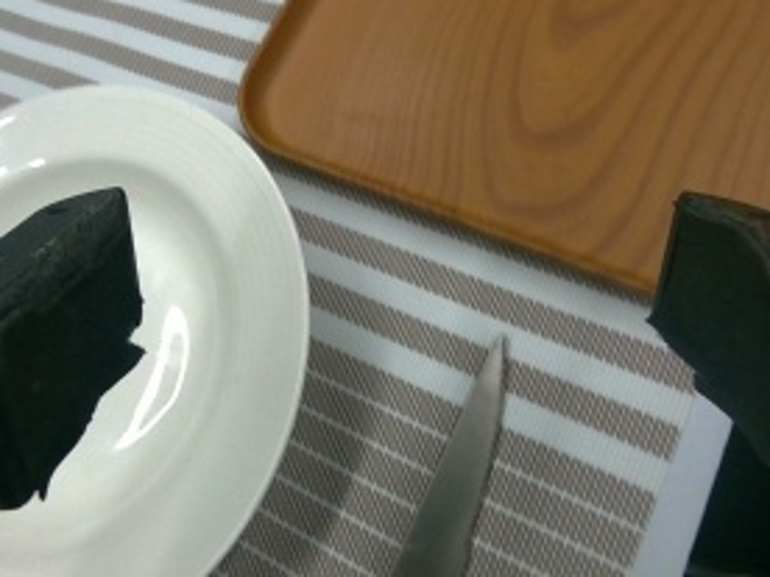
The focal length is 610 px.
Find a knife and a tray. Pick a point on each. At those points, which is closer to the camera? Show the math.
Knife: at (439, 542), depth ≈ 19.7 cm
Tray: at (537, 68), depth ≈ 24.5 cm
Comparison: 19.7 < 24.5
Closer: knife
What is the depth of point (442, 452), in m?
0.21
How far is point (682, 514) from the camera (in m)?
0.18
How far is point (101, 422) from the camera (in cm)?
23.4
